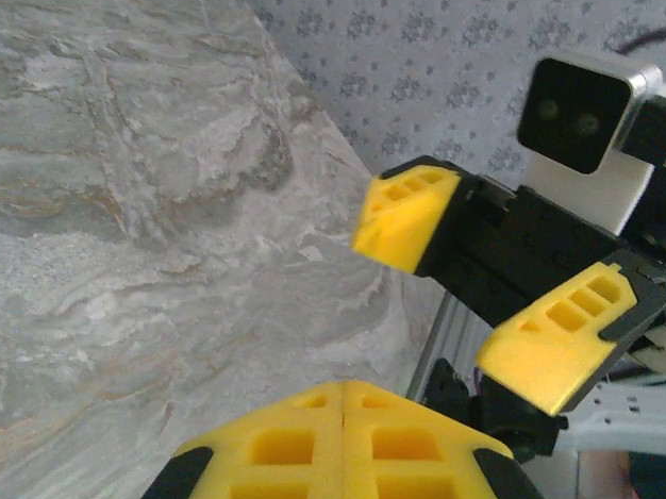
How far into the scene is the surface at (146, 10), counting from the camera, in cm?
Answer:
45.4
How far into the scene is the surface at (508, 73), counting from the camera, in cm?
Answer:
57.0
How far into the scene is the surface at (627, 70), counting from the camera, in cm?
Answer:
15.4
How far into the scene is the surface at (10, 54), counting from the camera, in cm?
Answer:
32.5
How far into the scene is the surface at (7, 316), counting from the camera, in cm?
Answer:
25.7
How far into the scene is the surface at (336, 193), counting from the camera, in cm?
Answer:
56.7
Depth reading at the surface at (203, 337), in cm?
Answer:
34.4
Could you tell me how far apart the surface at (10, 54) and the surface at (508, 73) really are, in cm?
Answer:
56.0
